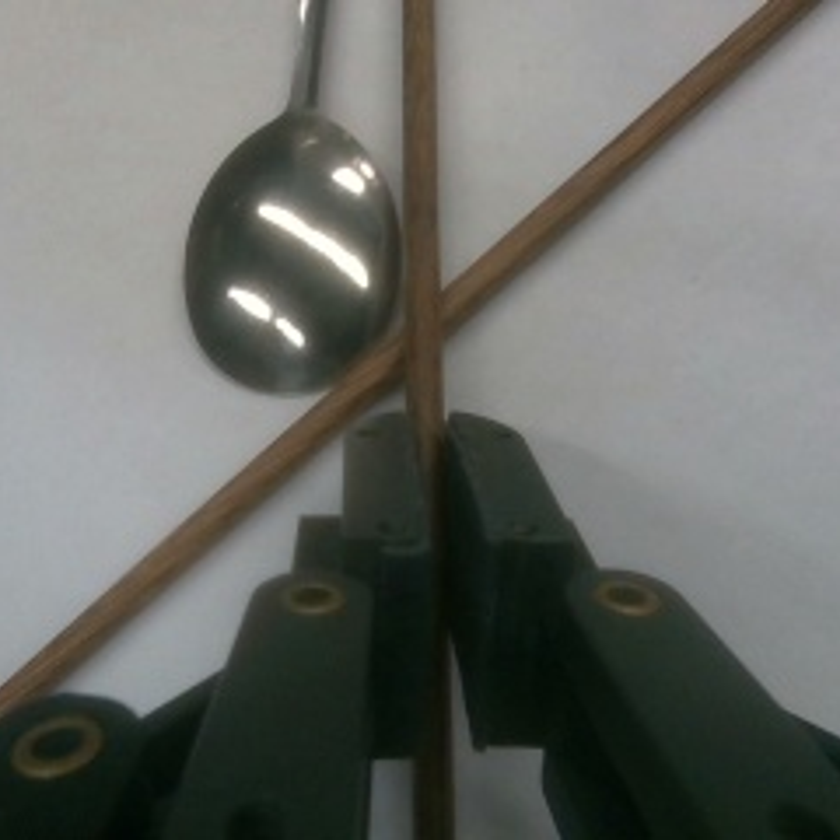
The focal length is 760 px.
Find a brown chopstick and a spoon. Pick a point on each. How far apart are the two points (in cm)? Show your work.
Brown chopstick: pixel (624, 152), depth ~ 13.6 cm
Spoon: pixel (292, 246), depth ~ 13.2 cm
Offset across the image ~ 6.2 cm
Depth offset = 13.6 - 13.2 = 0.4 cm
Straight-line distance = sqrt(offset across the image**2 + depth offset**2) = sqrt(6.2**2 + 0.4**2) = 6.2 cm
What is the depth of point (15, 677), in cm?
11.0
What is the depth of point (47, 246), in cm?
14.1
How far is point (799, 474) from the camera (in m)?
0.113
